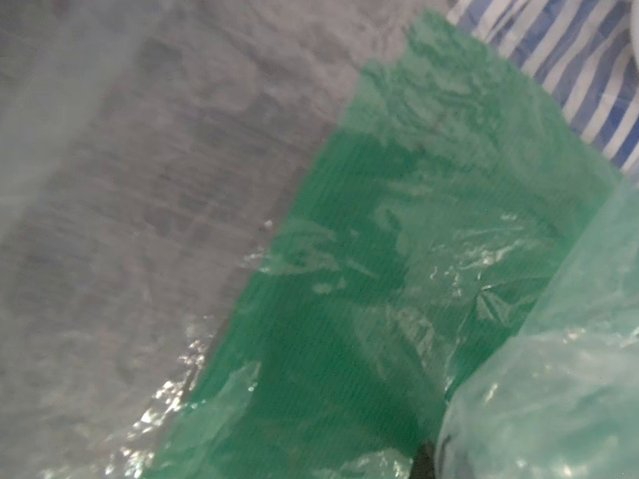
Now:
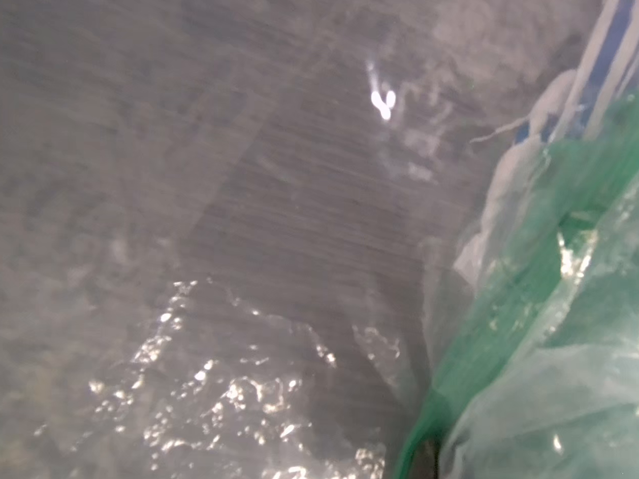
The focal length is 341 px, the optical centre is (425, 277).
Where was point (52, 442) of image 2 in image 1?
out of view
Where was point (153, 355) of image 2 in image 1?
out of view
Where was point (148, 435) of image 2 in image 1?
out of view
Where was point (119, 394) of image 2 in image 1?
out of view
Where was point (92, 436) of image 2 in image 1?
out of view
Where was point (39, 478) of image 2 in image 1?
out of view
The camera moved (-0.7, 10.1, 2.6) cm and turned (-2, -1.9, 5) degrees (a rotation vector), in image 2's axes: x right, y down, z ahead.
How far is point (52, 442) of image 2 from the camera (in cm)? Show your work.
Match in image 1: out of view, so can't triangulate
Estimated depth: about 9.4 cm
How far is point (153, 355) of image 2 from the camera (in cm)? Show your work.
Match in image 1: out of view, so can't triangulate
Estimated depth: about 9.6 cm
